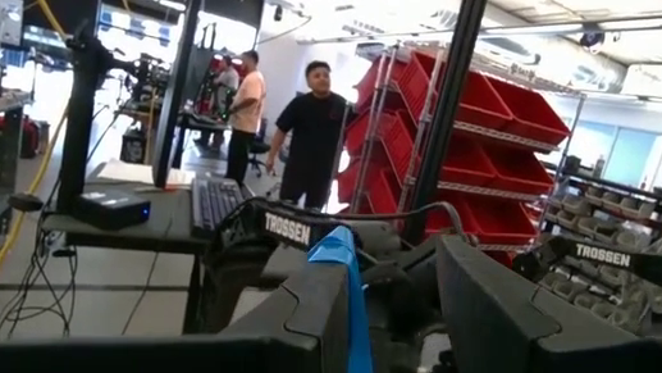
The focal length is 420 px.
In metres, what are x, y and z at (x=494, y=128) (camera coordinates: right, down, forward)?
(0.923, -0.324, 2.264)

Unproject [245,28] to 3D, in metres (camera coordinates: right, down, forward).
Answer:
(-1.017, -1.885, 5.011)

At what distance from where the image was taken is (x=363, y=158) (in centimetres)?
264.3

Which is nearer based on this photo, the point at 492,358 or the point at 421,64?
the point at 492,358

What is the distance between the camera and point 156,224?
3.393 feet

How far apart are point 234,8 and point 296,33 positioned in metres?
0.77

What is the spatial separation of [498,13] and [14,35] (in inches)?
196.40

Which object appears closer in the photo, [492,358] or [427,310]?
[492,358]

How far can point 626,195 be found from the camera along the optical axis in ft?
10.08

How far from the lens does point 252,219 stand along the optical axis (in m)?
0.59

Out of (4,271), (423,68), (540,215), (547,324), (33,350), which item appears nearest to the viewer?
(33,350)

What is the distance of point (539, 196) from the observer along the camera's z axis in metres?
2.57

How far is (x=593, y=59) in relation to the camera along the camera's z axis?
4362mm

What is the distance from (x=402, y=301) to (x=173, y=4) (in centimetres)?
531.6

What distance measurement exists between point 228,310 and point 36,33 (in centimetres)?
518.9

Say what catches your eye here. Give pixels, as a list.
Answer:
- blue drawstring tie (352, 312)

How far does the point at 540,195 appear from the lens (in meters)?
2.56

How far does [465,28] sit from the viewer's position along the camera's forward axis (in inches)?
27.80
